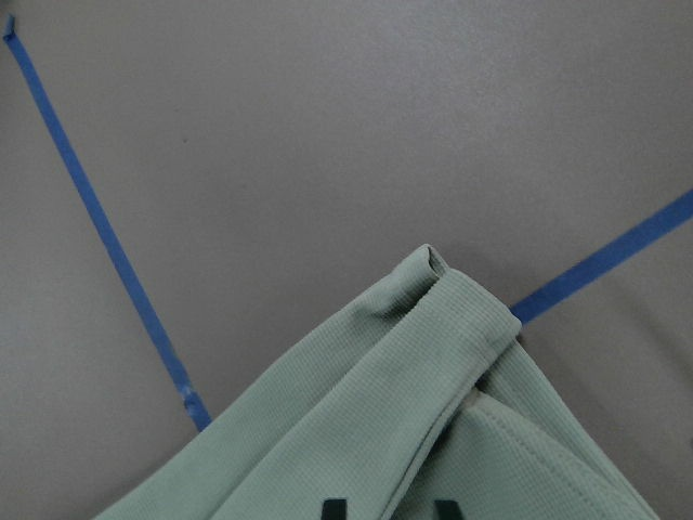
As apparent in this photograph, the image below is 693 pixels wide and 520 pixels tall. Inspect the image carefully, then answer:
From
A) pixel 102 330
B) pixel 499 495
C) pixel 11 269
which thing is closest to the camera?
pixel 499 495

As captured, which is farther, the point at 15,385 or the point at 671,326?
the point at 15,385

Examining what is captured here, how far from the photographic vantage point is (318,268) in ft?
0.846

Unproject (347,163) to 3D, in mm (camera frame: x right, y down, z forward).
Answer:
(0, -50, 261)

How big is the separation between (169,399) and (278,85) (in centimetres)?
18.4

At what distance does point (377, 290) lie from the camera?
0.244 metres

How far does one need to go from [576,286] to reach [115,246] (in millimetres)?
254

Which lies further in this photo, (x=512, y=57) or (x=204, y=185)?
(x=204, y=185)

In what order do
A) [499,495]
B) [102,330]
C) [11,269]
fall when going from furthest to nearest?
[11,269]
[102,330]
[499,495]

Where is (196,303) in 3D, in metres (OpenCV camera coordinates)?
(-0.084, 0.025, 0.277)

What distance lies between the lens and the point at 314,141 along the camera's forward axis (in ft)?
0.882

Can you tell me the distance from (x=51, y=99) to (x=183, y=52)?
103 millimetres

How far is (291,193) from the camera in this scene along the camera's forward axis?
10.58 inches

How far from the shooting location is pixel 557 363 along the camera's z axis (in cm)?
21.7

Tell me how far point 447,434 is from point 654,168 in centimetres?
14.8

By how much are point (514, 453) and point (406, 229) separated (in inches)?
4.32

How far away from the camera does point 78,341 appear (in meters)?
0.299

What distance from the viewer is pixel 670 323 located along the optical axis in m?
0.209

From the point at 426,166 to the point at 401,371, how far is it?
0.100 meters

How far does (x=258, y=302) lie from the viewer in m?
0.266

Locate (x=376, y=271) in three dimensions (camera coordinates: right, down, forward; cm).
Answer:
(1.4, 0.6, 24.8)

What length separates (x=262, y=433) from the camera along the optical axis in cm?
25.3

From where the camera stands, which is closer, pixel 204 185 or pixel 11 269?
pixel 204 185
